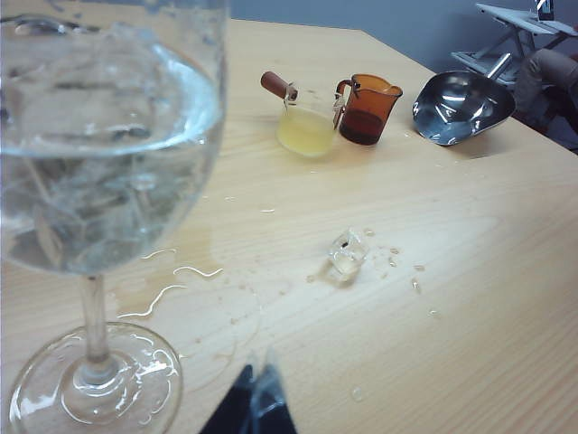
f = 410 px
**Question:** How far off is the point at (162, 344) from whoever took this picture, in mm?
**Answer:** 224 millimetres

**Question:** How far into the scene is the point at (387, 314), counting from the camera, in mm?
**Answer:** 280 millimetres

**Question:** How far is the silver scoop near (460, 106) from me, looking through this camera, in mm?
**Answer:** 581 millimetres

